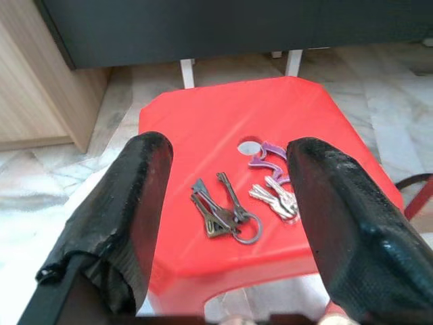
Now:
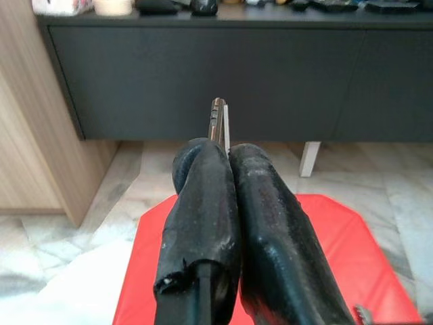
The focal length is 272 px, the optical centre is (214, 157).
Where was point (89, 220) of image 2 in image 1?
[94, 146]
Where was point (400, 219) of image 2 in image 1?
[375, 118]
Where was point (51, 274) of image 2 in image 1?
[70, 191]
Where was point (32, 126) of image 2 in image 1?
[24, 53]
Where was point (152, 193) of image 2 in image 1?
hidden
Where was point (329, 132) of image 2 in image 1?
[309, 39]
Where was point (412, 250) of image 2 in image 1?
[383, 141]
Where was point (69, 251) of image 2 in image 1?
[82, 172]
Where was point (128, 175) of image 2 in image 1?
[122, 105]
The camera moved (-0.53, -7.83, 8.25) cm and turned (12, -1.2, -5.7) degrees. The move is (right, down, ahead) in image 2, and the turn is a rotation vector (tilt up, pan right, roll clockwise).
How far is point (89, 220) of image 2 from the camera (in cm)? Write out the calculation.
Same point in image 1: (94, 146)
Lens distortion: small
Without the rotation = (94, 146) rotated by (-12, 1.2, 5.7) degrees = (99, 191)
Disparity in y = 191 - 220 = -29 px
Pixels from centre = 191 - 157 = 34 px
Depth = (focal length * move down - pixels from centre * move ahead) / disparity = (272 * (-7.83) - 34 * 8.25) / (-29) = (-2129.76 - 280.5) / (-29) = -2410.26 / (-29) = 83.1 cm
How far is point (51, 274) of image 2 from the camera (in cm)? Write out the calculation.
Same point in image 1: (70, 191)
Lens distortion: small
Without the rotation = (70, 191) rotated by (-12, 1.2, 5.7) degrees = (65, 235)
Disparity in y = 235 - 274 = -39 px
Pixels from centre = 235 - 157 = 78 px
Depth = (focal length * move down - pixels from centre * move ahead) / disparity = (272 * (-7.83) - 78 * 8.25) / (-39) = (-2129.76 - 643.5) / (-39) = -2773.26 / (-39) = 71.1 cm
